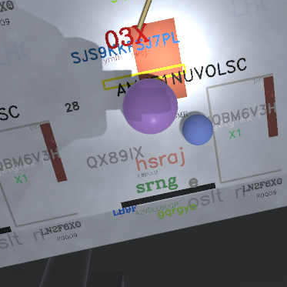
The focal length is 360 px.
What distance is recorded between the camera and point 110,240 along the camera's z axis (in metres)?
0.531

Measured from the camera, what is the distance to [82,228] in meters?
0.523

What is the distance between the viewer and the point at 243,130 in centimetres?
48.8

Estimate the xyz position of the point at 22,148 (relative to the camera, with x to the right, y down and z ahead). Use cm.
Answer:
(-15.9, 0.6, 48.3)

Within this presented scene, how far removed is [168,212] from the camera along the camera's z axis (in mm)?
521

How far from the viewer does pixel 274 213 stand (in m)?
1.073

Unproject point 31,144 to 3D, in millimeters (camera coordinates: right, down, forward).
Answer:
(-145, 1, 482)

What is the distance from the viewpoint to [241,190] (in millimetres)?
515

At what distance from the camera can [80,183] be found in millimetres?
501

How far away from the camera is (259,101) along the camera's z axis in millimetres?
476

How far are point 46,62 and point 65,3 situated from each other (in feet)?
0.235

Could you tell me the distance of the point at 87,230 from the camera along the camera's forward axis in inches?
20.63

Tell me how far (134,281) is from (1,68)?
0.663 metres

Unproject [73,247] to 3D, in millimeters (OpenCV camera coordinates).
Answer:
(-102, 152, 532)
